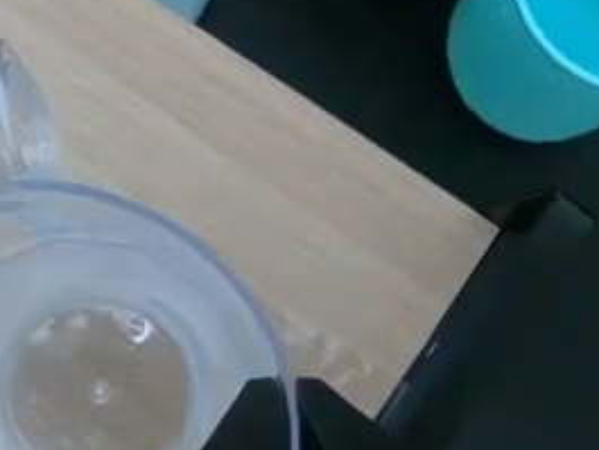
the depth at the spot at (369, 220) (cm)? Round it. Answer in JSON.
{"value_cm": 17}
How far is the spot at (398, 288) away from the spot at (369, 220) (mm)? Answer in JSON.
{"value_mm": 17}
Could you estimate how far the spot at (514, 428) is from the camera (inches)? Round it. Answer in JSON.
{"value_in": 13}
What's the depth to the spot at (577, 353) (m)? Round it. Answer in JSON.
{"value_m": 0.33}
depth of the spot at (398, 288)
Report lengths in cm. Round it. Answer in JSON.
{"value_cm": 17}
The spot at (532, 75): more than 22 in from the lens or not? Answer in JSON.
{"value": false}
